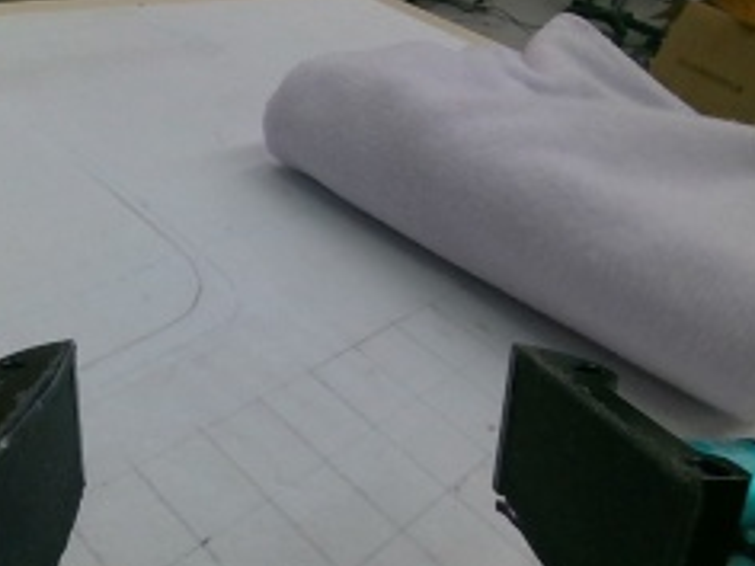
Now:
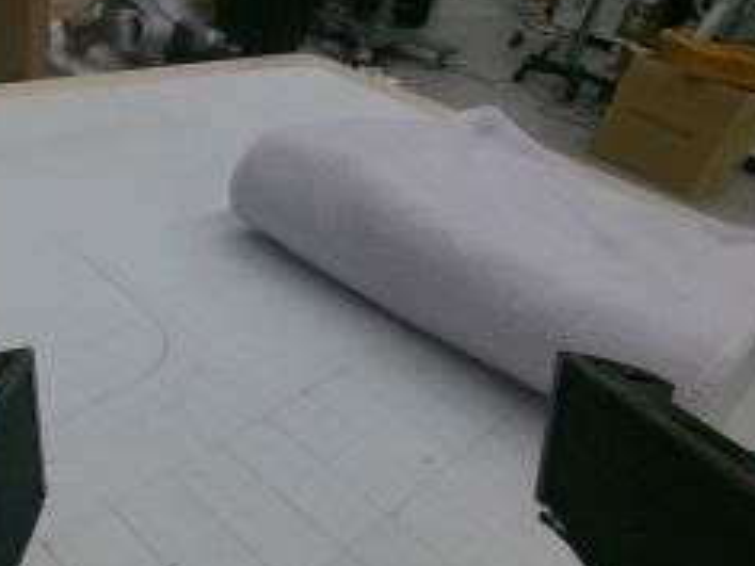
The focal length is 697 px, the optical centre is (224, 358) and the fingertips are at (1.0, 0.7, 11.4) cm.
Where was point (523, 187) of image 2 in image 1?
[595, 125]
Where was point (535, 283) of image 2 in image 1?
[618, 229]
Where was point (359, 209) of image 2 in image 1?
[407, 146]
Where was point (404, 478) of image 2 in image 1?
[466, 447]
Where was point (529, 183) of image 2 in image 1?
[608, 117]
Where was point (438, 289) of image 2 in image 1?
[504, 236]
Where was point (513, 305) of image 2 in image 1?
[590, 256]
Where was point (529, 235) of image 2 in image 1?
[608, 176]
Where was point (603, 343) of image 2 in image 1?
[699, 300]
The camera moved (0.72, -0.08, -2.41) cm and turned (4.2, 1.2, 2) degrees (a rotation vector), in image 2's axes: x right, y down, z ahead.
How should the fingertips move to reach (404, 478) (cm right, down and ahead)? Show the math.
Same point in image 1: (466, 447)
Lens distortion: small
Corrected for the turn = (466, 447) rotated by (-4.2, -1.2, -2) degrees = (456, 490)
Disparity in x = 456 - 404 = 52 px
Pixels from centre = 456 - 224 = 232 px
Depth = (focal length * move right - pixels from centre * move ahead) / disparity = (697 * 0.72 - 232 * (-2.41)) / 52 = (501.84 - (-559.12)) / 52 = 1060.96 / 52 = 20.4 cm
Right of the camera = (x - centre x) * depth / focal length = (404 - 224) * 20.4 / 697 = 5.3 cm
Down from the camera = (y - centre y) * depth / focal length = (478 - 358) * 20.4 / 697 = 3.5 cm
From the fingertips = (right, down, depth) - fingertips = (5.3, 3.5, 20.4) - (1.0, 0.7, 11.4) = (4.3, 2.8, 9.0) cm
Between the fingers? no
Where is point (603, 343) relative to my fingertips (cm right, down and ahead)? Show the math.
Same point in image 1: (699, 300)
Lens distortion: small
Corrected for the turn = (699, 300) rotated by (-4.2, -1.2, -2) degrees = (675, 336)
Disparity in x = 675 - 603 = 72 px
Pixels from centre = 675 - 224 = 451 px
Depth = (focal length * move right - pixels from centre * move ahead) / disparity = (697 * 0.72 - 451 * (-2.41)) / 72 = (501.84 - (-1086.91)) / 72 = 1588.75 / 72 = 22.1 cm
Right of the camera = (x - centre x) * depth / focal length = (603 - 224) * 22.1 / 697 = 12.0 cm
Down from the camera = (y - centre y) * depth / focal length = (343 - 358) * 22.1 / 697 = -0.5 cm
From the fingertips = (right, down, depth) - fingertips = (12.0, -0.5, 22.1) - (1.0, 0.7, 11.4) = (11.0, -1.2, 10.7) cm
Between the fingers? no
